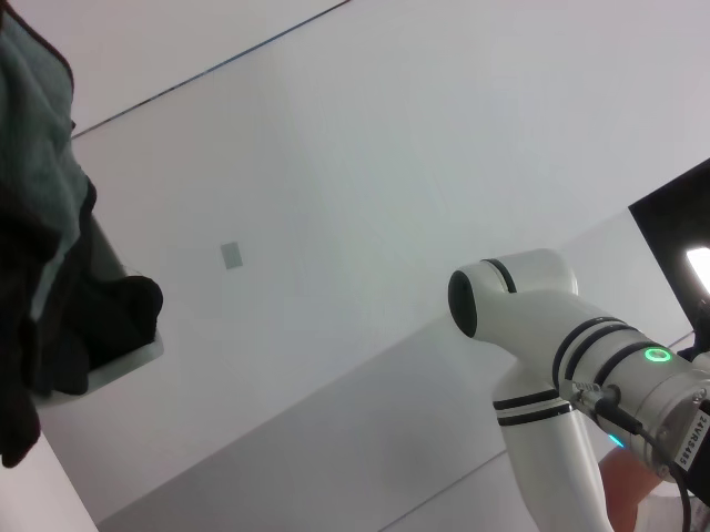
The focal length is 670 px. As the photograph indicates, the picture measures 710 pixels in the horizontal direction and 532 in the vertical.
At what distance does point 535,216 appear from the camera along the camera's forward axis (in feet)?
2.751

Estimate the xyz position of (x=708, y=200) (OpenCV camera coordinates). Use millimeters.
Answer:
(1866, -362, 3532)

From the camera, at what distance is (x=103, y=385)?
35.2 cm

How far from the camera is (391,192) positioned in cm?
79.3

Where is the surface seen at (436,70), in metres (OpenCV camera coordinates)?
(0.103, -0.232, 0.787)

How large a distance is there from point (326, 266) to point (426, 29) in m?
0.295

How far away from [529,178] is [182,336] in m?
0.454

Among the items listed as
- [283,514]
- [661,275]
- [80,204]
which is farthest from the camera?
[661,275]

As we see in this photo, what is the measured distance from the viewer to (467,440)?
1166mm

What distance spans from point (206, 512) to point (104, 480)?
1.040 feet

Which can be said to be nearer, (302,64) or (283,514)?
(302,64)

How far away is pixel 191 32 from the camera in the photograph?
70.8 cm

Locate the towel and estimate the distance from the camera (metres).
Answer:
[39, 145], 0.367 metres

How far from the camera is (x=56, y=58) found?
406 mm

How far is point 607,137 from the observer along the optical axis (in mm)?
848

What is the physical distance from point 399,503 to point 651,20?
0.817 meters

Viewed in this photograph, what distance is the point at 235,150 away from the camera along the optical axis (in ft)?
2.448

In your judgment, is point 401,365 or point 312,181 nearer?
point 312,181
